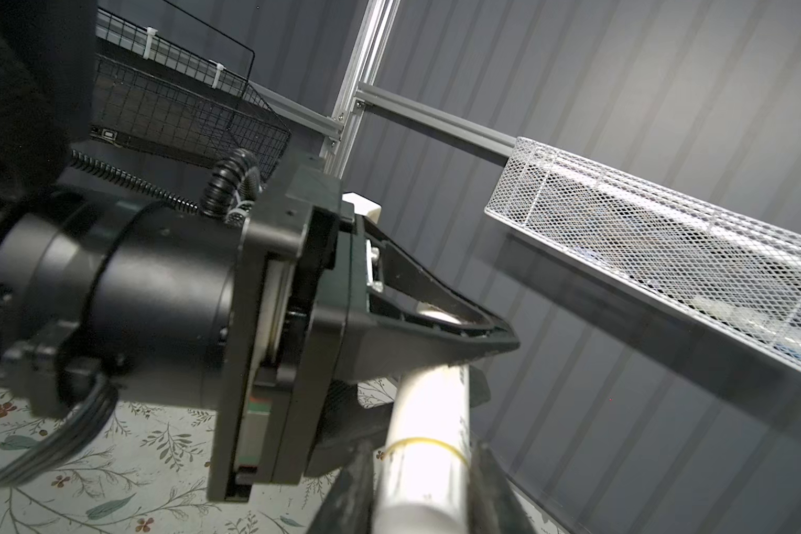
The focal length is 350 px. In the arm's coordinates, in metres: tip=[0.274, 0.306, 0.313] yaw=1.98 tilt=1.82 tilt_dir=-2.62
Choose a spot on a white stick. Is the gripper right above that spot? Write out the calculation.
White stick: at (428, 430)
Spot straight below the gripper: (418, 459)
Error right in the picture ~ 0.001 m
Error up in the picture ~ 0.005 m
Picture right, in the arm's axes = (cos(yaw), sin(yaw)) = (cos(1.98), sin(1.98)) = (-0.398, 0.917)
Picture up, in the arm's axes = (-sin(yaw), cos(yaw)) = (-0.917, -0.398)
Move = error right * picture right + error up * picture up = 0.001 * (-0.398, 0.917) + 0.005 * (-0.917, -0.398) = (-0.005, -0.001) m
New position = tip + move = (0.274, 0.306) + (-0.005, -0.001) = (0.269, 0.305) m
Distance to move = sqrt((-0.005)**2 + (-0.001)**2) = 0.005 m
Lined up (within 0.02 m)? 0.005 < 0.02, so yes
